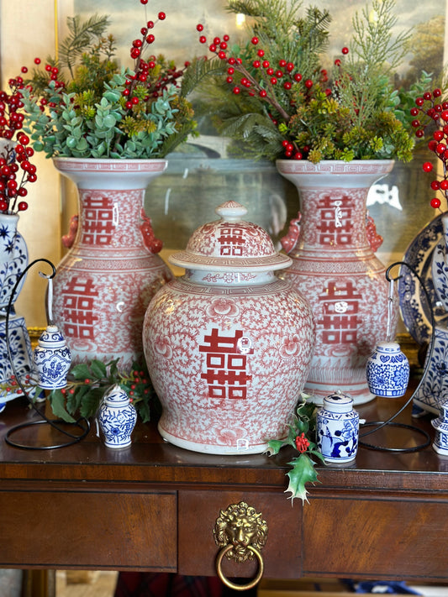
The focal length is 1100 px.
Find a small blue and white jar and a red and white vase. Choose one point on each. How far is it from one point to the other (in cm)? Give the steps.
Small blue and white jar: at (337, 428), depth ~ 141.9 cm
Red and white vase: at (229, 340), depth ~ 138.7 cm
Gap across the image ~ 18.1 cm
Depth gap = 141.9 - 138.7 = 3.2 cm
Distance = sqrt(gap across the image**2 + depth gap**2) = sqrt(18.1**2 + 3.2**2) = 18.4 cm
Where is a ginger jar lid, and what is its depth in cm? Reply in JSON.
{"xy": [230, 245], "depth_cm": 143.3}
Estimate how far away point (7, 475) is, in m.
1.438
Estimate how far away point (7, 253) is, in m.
1.549
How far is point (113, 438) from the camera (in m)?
1.464
